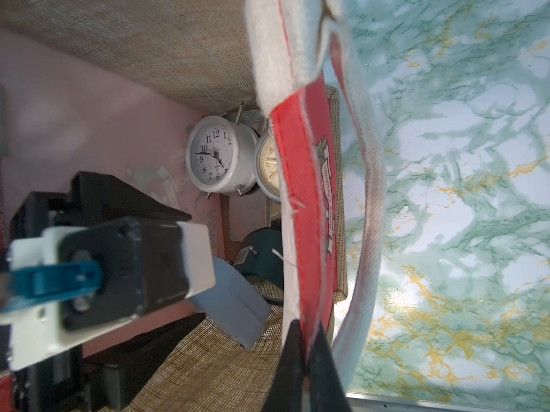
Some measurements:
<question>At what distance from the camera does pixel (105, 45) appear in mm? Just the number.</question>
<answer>176</answer>
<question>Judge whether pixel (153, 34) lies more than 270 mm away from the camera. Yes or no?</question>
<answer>No.</answer>
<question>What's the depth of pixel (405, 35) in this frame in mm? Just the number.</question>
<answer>254</answer>
